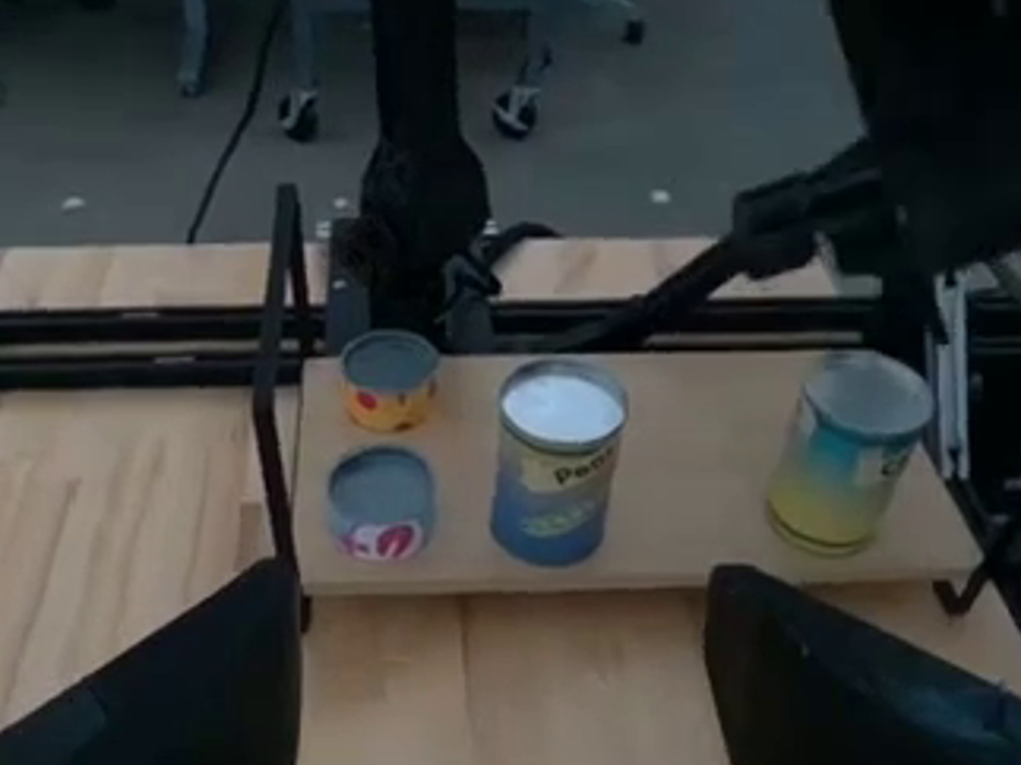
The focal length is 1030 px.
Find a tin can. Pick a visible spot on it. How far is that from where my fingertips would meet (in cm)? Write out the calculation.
Where the fingertips would meet: pixel (528, 621), depth: about 11.0 cm
Tin can: pixel (564, 406), depth: about 53.7 cm
Ahead = object depth - fingertip depth = 53.7 - 11.0 = 42.7 cm
Right of the fingertips: about 5.8 cm
Down from the fingertips: about -3.8 cm
Total distance = sqrt(ahead^2 + right^2 + down^2) = sqrt(42.7^2 + 5.8^2 + (-3.8)^2) = 43.3 cm
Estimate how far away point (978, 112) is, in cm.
37.3
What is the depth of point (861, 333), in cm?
77.8
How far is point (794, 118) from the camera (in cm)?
283.2
